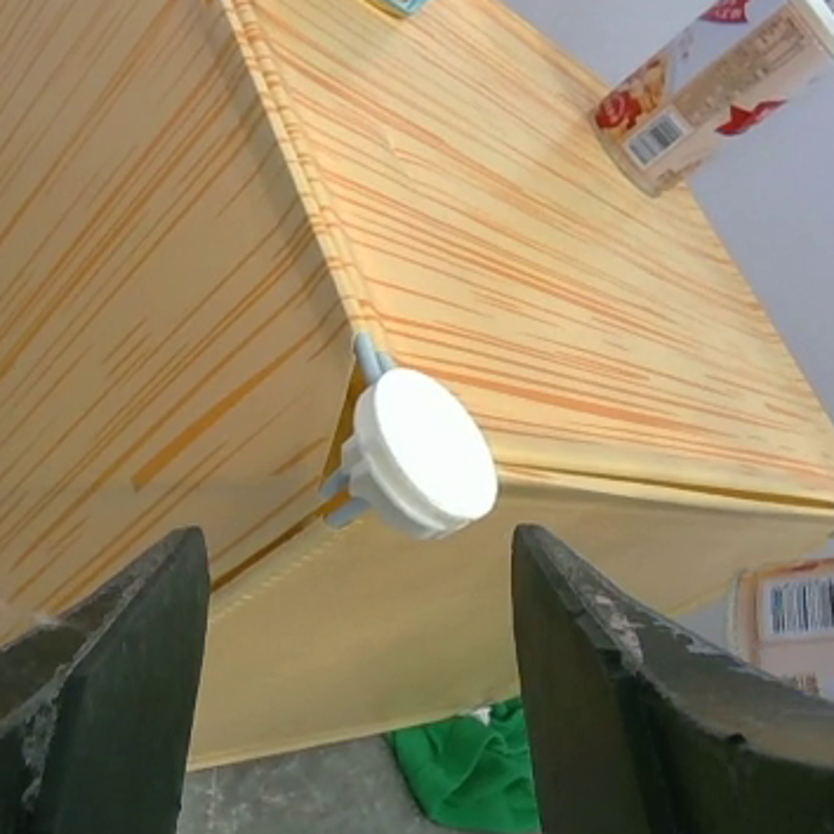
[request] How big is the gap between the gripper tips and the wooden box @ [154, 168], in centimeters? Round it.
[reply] 16
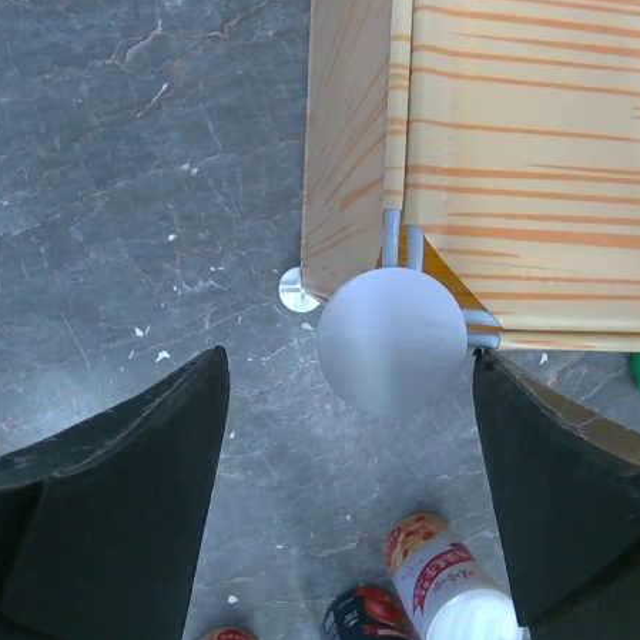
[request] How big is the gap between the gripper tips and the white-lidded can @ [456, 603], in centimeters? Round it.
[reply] 27
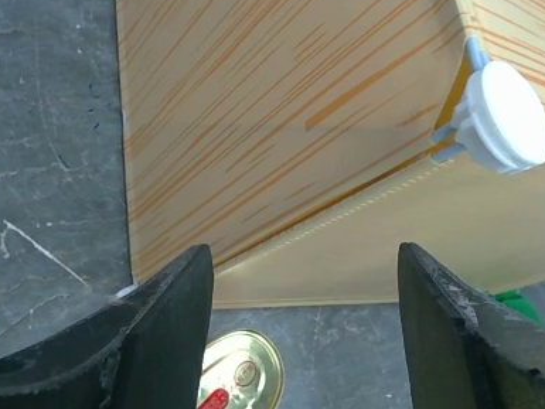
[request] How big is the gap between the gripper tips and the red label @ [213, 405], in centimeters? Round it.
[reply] 26
